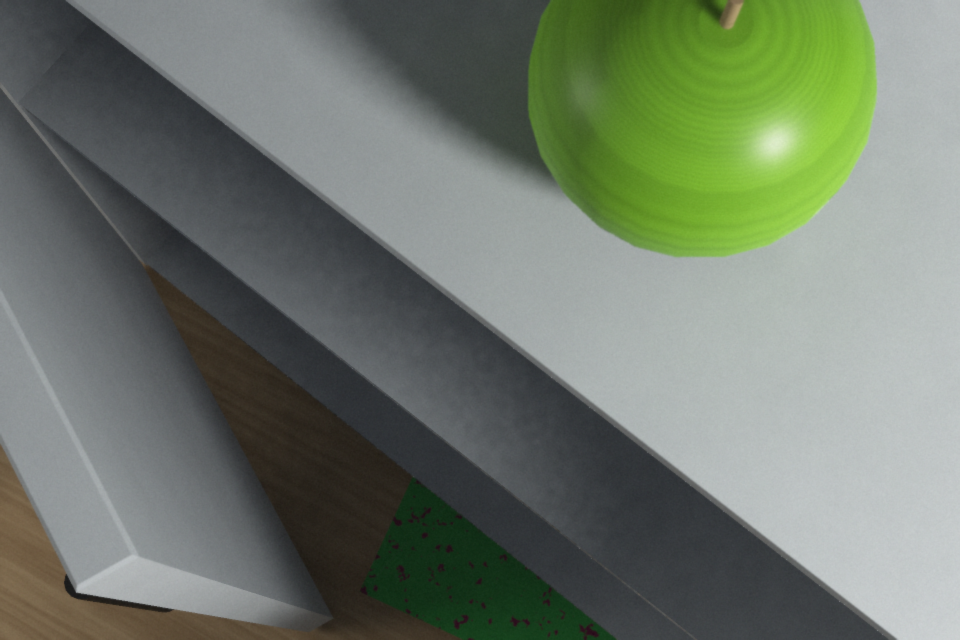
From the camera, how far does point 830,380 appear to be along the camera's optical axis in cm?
31.4

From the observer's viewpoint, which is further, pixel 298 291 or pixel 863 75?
pixel 298 291

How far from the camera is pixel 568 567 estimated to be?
0.78m

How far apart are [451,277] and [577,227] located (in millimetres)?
28

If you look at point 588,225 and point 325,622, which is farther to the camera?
point 325,622

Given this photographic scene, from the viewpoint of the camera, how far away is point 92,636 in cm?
77.2

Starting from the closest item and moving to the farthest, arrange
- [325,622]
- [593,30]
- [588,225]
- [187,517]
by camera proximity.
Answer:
[593,30] → [588,225] → [187,517] → [325,622]

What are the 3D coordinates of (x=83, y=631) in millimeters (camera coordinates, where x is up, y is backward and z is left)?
(-157, -773, 199)

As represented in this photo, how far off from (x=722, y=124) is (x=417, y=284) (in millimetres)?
305

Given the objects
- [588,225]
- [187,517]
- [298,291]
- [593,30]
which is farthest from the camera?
[298,291]

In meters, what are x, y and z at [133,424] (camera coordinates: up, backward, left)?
(-0.028, -0.409, 0.092)

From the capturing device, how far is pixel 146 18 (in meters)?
0.33

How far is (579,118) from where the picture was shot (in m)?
0.28

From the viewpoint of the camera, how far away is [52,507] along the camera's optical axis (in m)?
0.31

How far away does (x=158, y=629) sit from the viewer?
77.4 cm

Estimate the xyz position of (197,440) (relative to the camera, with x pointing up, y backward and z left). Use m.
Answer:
(-0.045, -0.568, 0.104)

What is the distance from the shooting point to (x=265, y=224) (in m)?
0.57

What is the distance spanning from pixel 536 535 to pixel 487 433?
0.24m

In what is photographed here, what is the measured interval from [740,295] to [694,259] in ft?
0.04

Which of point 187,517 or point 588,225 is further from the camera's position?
point 187,517

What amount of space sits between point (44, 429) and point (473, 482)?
0.49 metres

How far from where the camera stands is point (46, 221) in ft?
1.54

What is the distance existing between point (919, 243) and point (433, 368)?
0.26m
